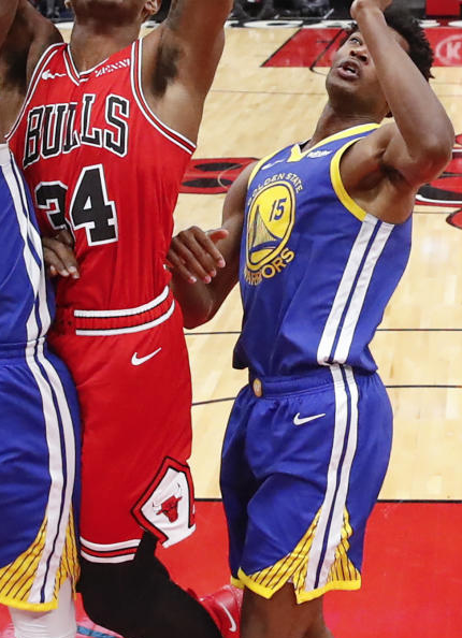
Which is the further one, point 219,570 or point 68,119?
point 219,570

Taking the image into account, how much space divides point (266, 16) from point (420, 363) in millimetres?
15811

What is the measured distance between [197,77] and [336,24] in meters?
18.7

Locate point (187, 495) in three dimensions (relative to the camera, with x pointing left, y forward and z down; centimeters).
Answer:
(9, 333, 38)

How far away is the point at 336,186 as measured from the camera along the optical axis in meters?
3.30

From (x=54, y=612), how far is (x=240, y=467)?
0.51 m

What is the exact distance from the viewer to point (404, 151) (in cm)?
317

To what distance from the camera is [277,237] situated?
3359 millimetres

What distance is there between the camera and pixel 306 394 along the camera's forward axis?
3.28 m

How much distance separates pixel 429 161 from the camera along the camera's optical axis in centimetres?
313

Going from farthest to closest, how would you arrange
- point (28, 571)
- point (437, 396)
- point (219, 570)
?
point (437, 396), point (219, 570), point (28, 571)

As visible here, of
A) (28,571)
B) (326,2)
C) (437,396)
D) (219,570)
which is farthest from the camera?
(326,2)

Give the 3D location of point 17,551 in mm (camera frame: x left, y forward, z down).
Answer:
(428, 3127, 467)

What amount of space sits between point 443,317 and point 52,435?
15.8 ft

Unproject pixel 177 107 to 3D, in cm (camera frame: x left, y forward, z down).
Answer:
(11, 331, -45)

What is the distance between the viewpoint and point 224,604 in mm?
3570

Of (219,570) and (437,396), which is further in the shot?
(437,396)

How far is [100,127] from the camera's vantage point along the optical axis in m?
3.28

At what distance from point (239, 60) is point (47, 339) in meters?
14.3

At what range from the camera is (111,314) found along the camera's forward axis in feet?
10.8

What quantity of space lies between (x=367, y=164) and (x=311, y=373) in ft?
1.48

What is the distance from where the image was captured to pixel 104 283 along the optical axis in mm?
3279

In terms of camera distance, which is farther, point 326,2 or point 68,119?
point 326,2
